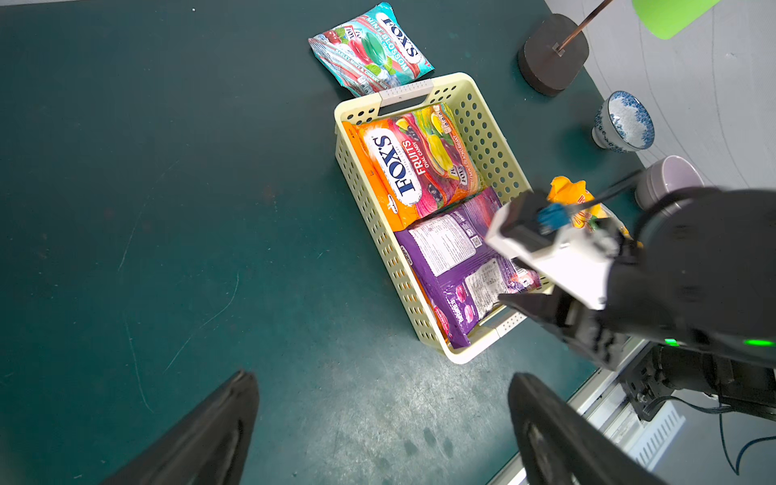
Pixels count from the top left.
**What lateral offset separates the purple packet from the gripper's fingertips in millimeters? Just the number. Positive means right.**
91

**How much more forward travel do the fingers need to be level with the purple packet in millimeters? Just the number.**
192

